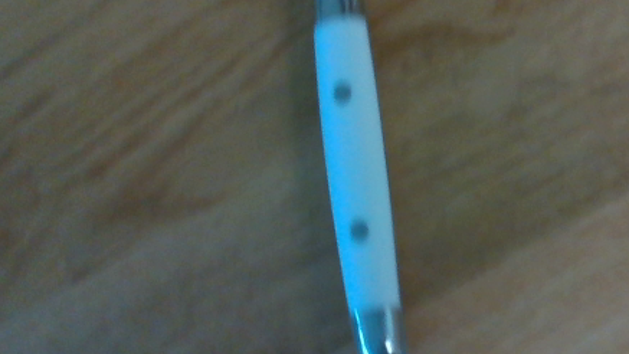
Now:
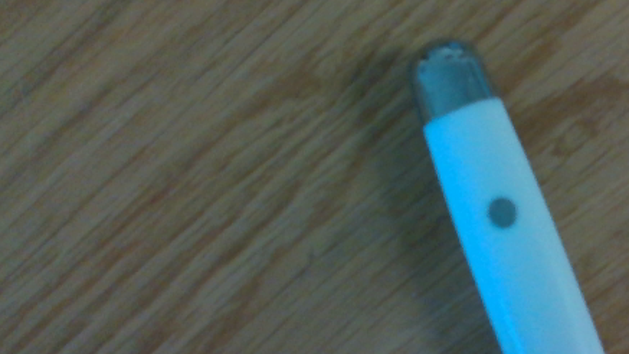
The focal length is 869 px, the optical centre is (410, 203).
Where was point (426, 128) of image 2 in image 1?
[315, 30]
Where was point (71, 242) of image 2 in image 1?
[99, 72]
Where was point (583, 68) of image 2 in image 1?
[434, 15]
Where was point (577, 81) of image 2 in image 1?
[428, 24]
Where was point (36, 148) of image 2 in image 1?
[91, 11]
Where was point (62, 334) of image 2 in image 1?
[84, 128]
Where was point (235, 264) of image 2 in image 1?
[189, 105]
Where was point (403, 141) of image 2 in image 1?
[307, 45]
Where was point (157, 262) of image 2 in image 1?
[145, 95]
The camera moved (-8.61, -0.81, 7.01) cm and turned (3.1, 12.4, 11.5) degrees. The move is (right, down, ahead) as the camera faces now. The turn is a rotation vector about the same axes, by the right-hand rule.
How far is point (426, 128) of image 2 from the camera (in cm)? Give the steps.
In image 1: (315, 30)
Lens distortion: small
With the camera's turn undone = (315, 30) rotated by (-3.1, -12.4, -11.5) degrees = (90, 113)
Parallax in x = 90 - 426 = -336 px
Pixels from centre = 90 - 410 = -320 px
Depth = (focal length * move right - pixels from centre * move ahead) / parallax = (869 * (-8.61) - (-320) * 7.01) / (-336) = (-7482.09 - (-2243.2)) / (-336) = -5238.89 / (-336) = 15.6 cm
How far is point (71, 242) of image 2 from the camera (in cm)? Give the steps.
In image 1: (99, 72)
Lens distortion: small
With the camera's turn undone = (99, 72) rotated by (-3.1, -12.4, -11.5) degrees = (-150, 199)
Parallax in x = -150 - 71 = -221 px
Pixels from centre = -150 - 410 = -560 px
Depth = (focal length * move right - pixels from centre * move ahead) / parallax = (869 * (-8.61) - (-560) * 7.01) / (-221) = (-7482.09 - (-3925.6)) / (-221) = -3556.49 / (-221) = 16.1 cm
